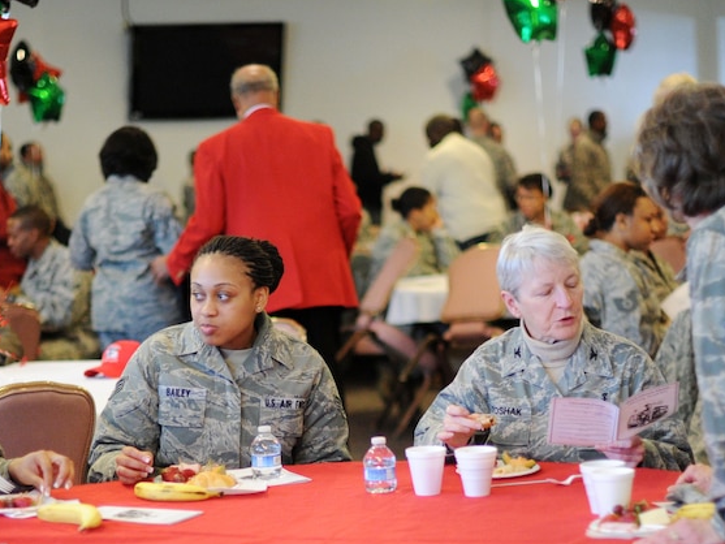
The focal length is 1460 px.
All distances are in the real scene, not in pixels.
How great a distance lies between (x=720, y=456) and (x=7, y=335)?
3728 mm

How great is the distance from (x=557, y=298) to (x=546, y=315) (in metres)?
0.05

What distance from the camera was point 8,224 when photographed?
733cm

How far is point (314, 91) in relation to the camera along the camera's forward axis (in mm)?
14320

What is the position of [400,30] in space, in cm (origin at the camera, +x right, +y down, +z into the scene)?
(37, -239, 1455)

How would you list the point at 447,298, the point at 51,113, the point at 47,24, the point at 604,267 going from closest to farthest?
the point at 604,267 < the point at 447,298 < the point at 51,113 < the point at 47,24

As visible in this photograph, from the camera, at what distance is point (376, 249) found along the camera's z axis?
902 centimetres

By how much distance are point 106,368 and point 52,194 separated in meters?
8.85

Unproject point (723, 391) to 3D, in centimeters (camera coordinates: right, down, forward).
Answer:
(53, 18, 217)

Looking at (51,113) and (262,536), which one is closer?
(262,536)

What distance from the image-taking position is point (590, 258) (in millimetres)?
5603

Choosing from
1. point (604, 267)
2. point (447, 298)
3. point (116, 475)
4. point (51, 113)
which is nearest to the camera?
point (116, 475)

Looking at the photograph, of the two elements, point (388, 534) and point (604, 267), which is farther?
point (604, 267)

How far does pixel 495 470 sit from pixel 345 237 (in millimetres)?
3329

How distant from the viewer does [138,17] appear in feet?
45.4

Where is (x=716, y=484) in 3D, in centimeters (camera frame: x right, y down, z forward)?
(53, 32, 219)

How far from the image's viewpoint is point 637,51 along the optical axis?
13985mm

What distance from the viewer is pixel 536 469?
2975mm

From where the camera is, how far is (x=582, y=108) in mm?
14236

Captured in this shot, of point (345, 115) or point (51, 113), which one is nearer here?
point (51, 113)

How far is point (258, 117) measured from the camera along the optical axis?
6001 millimetres

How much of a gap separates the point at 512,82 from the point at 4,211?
24.8ft

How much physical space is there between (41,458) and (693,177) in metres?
1.43
